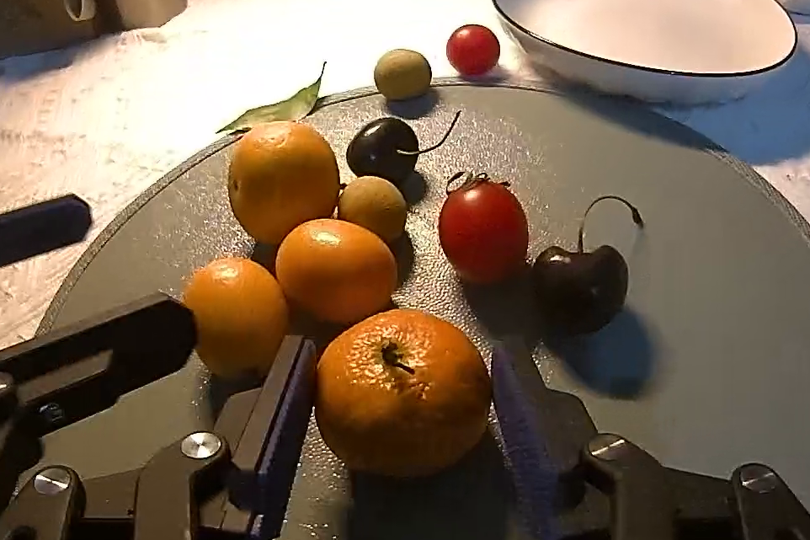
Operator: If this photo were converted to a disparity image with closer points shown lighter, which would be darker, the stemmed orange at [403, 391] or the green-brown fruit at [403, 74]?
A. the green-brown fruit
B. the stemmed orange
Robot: A.
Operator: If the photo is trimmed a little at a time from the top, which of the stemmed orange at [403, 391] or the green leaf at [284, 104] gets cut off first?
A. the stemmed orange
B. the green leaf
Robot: B.
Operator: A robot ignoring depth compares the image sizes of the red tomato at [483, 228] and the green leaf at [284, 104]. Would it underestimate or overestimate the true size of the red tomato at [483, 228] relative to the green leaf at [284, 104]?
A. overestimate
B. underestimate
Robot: A.
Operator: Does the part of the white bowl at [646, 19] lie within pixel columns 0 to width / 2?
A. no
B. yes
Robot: A.
